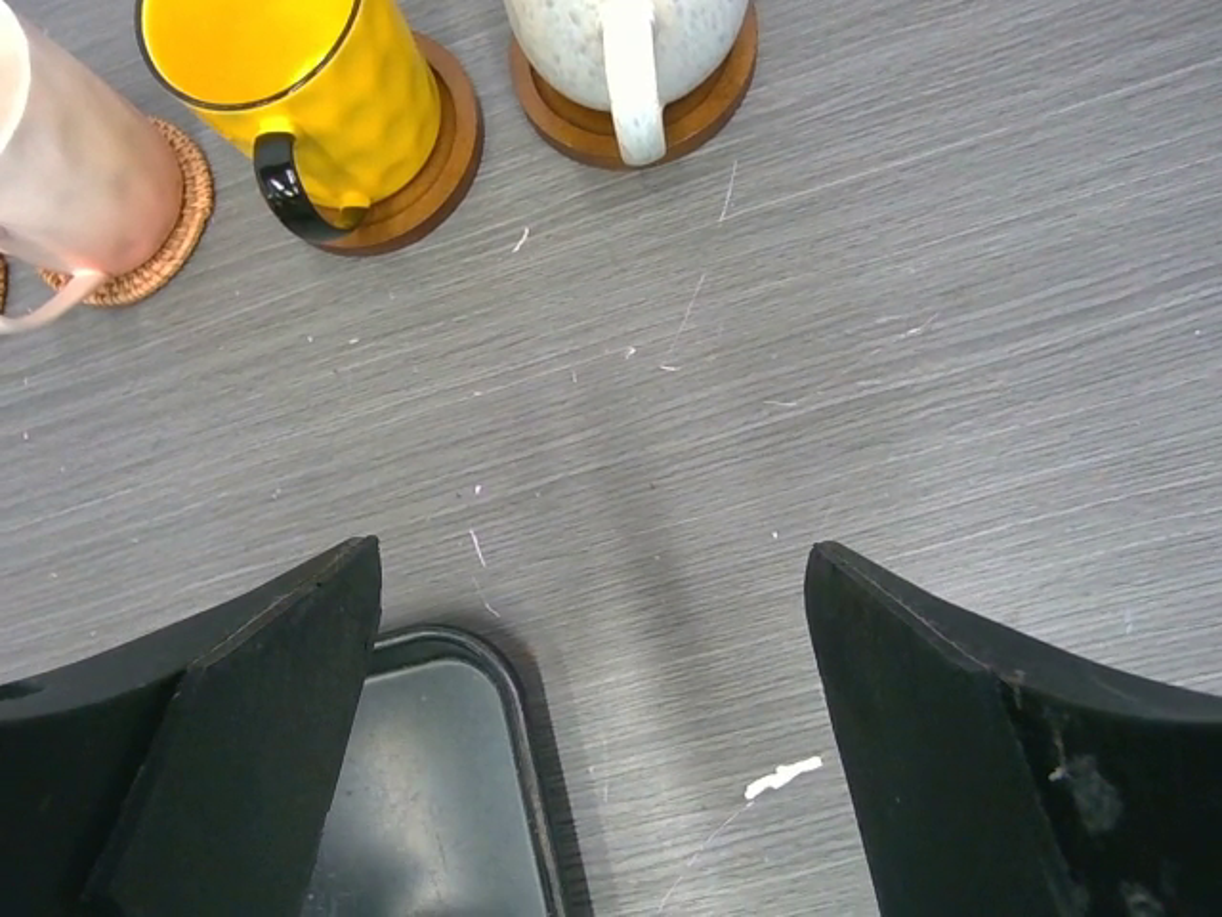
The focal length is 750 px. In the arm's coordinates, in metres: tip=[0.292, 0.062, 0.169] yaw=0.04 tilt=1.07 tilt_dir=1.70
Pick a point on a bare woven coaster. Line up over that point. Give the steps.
Bare woven coaster: at (138, 285)
Where the gripper would land: (663, 583)
Offset right in the picture ≈ -0.246 m
Offset up in the picture ≈ 0.142 m
Picture right, in the arm's axes = (cos(yaw), sin(yaw)) = (cos(0.04), sin(0.04)) = (0.999, 0.040)
Picture up, in the arm's axes = (-sin(yaw), cos(yaw)) = (-0.040, 0.999)
Move = offset right × picture right + offset up × picture up = -0.246 × (0.999, 0.040) + 0.142 × (-0.040, 0.999) = (-0.251, 0.132) m
Goal = tip + move = (0.292, 0.062) + (-0.251, 0.132) = (0.041, 0.194) m
Distance to move = √((-0.251)² + 0.132²) = 0.284 m
Lined up before the move (within 0.02 m)? 0.284 ≥ 0.02, so no
